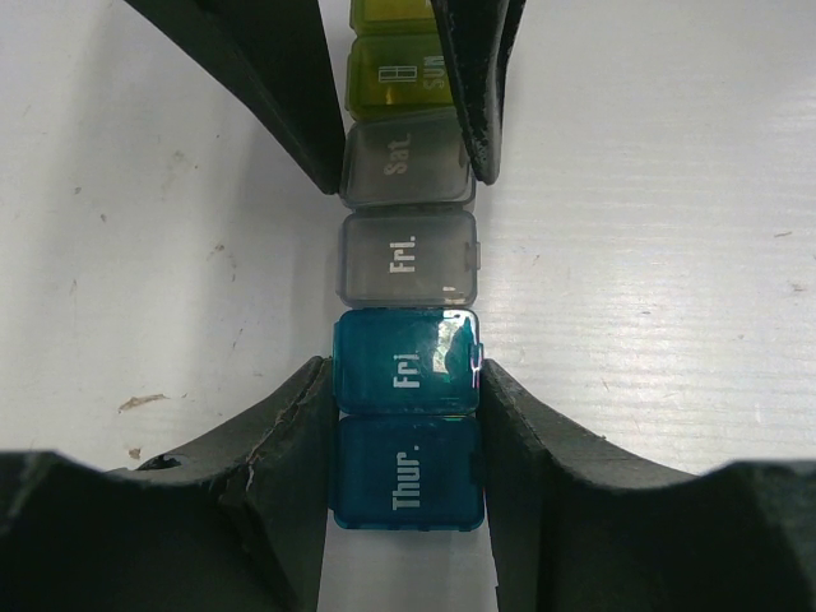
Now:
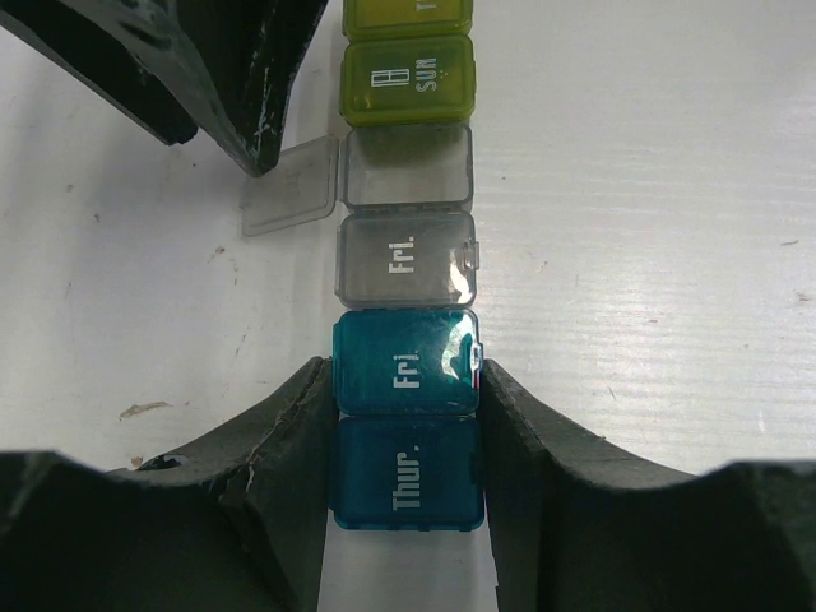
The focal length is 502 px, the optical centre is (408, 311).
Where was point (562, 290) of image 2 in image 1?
[555, 282]
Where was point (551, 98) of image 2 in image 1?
[542, 98]
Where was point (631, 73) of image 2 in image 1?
[621, 72]
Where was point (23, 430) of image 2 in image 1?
[26, 422]
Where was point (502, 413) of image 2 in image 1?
on the gripper
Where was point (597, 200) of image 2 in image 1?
[588, 195]
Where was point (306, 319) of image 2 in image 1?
[302, 313]
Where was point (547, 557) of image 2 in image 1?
on the gripper
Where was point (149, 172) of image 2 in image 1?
[153, 174]
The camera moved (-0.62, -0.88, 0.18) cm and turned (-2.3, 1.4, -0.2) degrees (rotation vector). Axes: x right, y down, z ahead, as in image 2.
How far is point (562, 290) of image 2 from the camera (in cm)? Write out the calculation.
Same point in image 1: (555, 282)
Lens distortion: small
With the camera's turn undone = (555, 282) rotated by (2.3, -1.4, 0.2) degrees = (542, 262)
Disparity in y = 262 - 290 = -28 px
Pixels from centre = 262 - 311 = -49 px
Depth = (focal length * move down - pixels from centre * move ahead) / disparity = (502 * (-0.88) - (-49) * 0.18) / (-28) = (-441.76 - (-8.82)) / (-28) = -432.94 / (-28) = 15.5 cm
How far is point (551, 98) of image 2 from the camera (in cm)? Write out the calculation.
Same point in image 1: (542, 98)
Lens distortion: small
With the camera's turn undone = (542, 98) rotated by (2.3, -1.4, 0.2) degrees = (532, 76)
Disparity in y = 76 - 98 = -22 px
Pixels from centre = 76 - 311 = -235 px
Depth = (focal length * move down - pixels from centre * move ahead) / disparity = (502 * (-0.88) - (-235) * 0.18) / (-22) = (-441.76 - (-42.3)) / (-22) = -399.46 / (-22) = 18.2 cm
